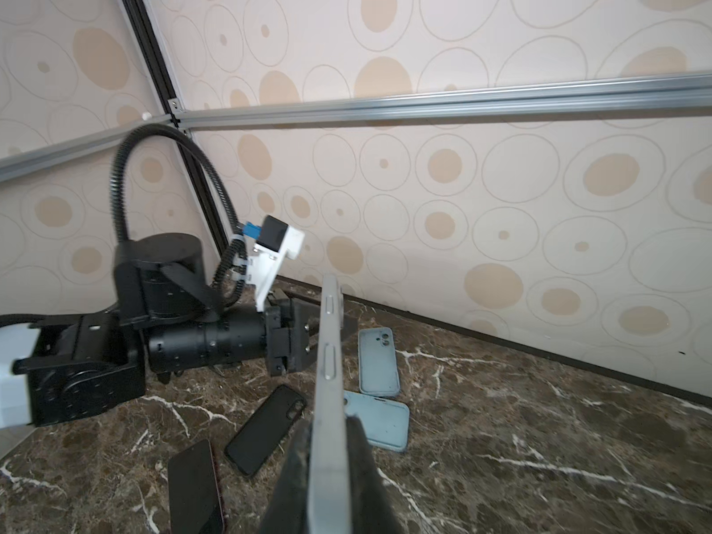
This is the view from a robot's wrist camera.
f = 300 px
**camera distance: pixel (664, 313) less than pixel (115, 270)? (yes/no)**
no

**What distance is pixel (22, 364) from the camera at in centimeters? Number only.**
19.5

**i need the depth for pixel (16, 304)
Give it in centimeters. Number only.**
52.3

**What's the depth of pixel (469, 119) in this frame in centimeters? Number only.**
48.0

